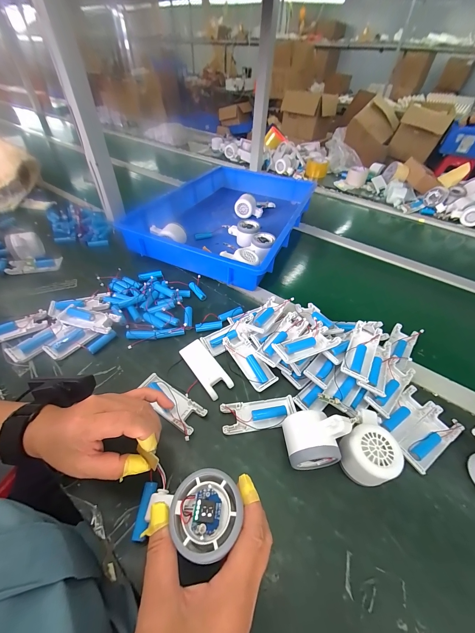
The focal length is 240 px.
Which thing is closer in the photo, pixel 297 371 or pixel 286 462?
pixel 286 462

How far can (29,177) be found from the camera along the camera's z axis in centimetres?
77.2

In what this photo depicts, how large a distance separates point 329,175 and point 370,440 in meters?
1.167

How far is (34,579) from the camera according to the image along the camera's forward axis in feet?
0.651

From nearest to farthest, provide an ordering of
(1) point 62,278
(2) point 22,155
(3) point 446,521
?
(3) point 446,521
(1) point 62,278
(2) point 22,155

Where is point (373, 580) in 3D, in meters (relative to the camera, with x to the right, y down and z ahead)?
(0.135, 0.264, 0.242)

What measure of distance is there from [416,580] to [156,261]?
63.3 cm

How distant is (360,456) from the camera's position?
276 millimetres

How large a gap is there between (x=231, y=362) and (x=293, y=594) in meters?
0.269

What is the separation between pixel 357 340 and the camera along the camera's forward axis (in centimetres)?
39.5

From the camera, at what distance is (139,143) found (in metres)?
1.381

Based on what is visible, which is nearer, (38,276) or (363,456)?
(363,456)

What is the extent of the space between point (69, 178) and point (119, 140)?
780 mm

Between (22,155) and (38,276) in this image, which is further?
(22,155)

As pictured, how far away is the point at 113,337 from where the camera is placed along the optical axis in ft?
1.391

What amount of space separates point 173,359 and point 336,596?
0.331 meters

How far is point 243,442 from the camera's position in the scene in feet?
1.065

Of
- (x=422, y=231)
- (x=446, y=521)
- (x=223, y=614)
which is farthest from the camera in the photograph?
(x=422, y=231)

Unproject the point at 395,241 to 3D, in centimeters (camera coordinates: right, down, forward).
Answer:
(64.6, -30.7, 99.2)

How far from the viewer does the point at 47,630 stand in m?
0.181

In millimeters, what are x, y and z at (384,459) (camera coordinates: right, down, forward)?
(164, 161, 271)

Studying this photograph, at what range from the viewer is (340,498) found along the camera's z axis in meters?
0.286

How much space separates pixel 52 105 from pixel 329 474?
297.8cm
